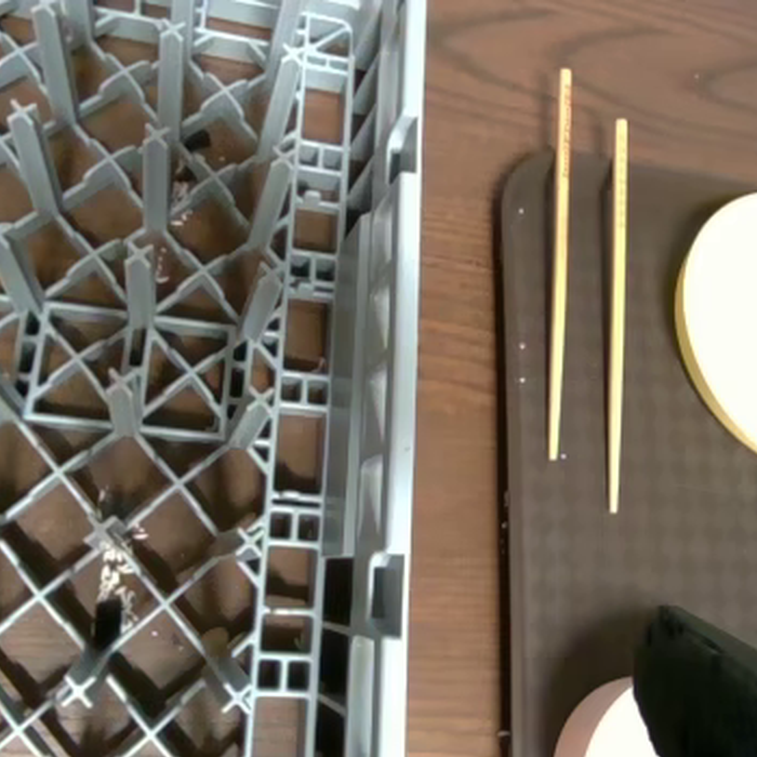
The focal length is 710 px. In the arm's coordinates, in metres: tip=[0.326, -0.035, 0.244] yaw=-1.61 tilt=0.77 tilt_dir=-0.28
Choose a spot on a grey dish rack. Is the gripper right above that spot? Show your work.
Grey dish rack: at (18, 399)
Spot straight below the gripper: (187, 607)
Offset right in the picture ≈ -0.080 m
Offset up in the picture ≈ 0.087 m
Picture right, in the arm's axes = (cos(yaw), sin(yaw)) = (cos(-1.61), sin(-1.61)) = (-0.039, -0.999)
Picture up, in the arm's axes = (-sin(yaw), cos(yaw)) = (0.999, -0.039)
Move = offset right * picture right + offset up * picture up = -0.080 * (-0.039, -0.999) + 0.087 * (0.999, -0.039) = (0.090, 0.077) m
Target = tip + move = (0.326, -0.035) + (0.090, 0.077) = (0.416, 0.042) m
Length of the move = sqrt(0.090^2 + 0.077^2) = 0.118 m
Lined up (within 0.02 m)? 0.118 >= 0.02, so no
